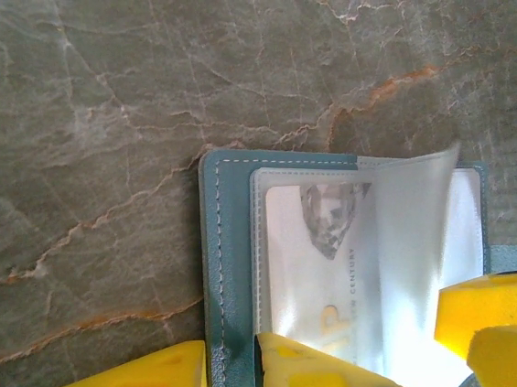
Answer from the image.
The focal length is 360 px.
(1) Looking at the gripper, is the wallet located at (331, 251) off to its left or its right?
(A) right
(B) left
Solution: A
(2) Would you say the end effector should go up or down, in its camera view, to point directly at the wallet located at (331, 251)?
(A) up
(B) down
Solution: A
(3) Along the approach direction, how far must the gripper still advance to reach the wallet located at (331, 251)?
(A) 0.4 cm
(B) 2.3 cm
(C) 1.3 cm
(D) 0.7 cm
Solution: B
